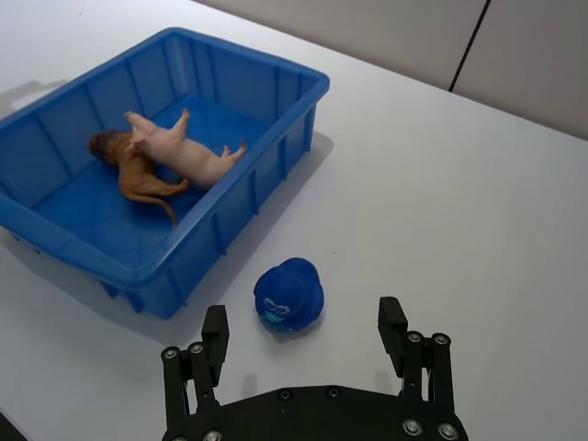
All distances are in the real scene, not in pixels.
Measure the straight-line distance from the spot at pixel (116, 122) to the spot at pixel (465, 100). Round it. Best guess: 38 cm.
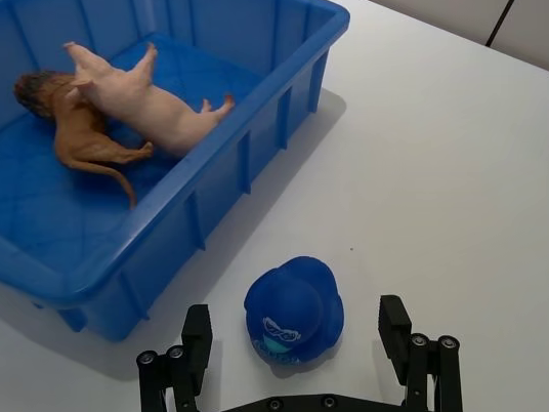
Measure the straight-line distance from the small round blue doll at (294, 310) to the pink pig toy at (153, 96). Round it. Best guess: 14 cm.
